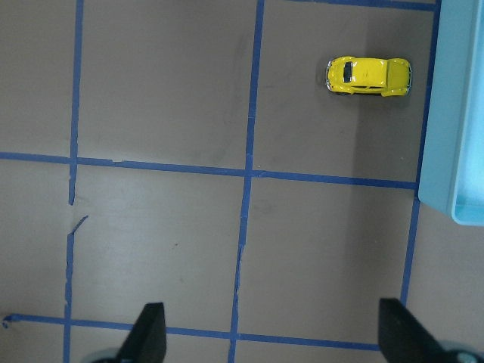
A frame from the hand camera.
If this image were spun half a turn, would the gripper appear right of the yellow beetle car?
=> Yes.
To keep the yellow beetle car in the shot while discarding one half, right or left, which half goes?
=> Left.
